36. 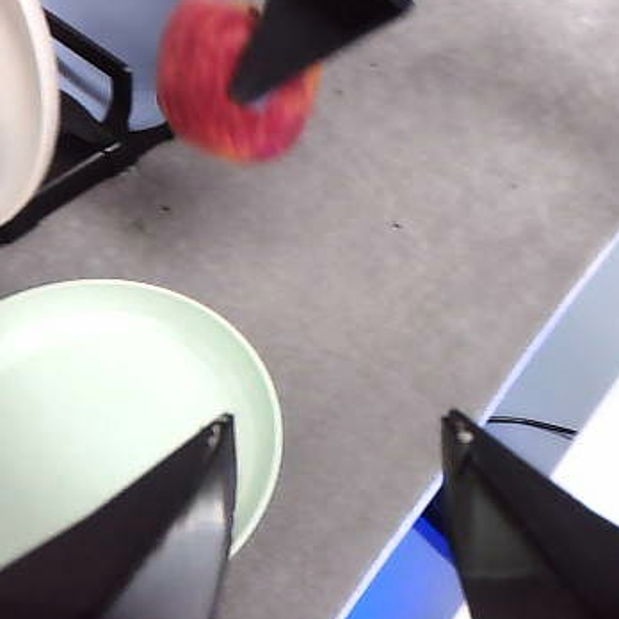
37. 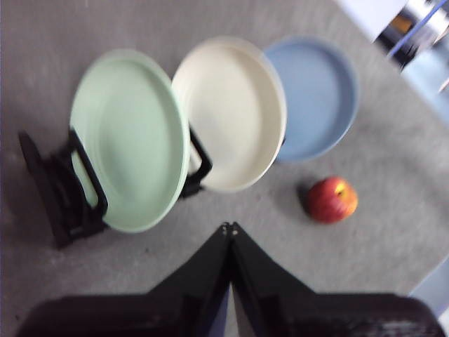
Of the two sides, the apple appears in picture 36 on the left.
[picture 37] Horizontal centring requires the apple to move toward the left.
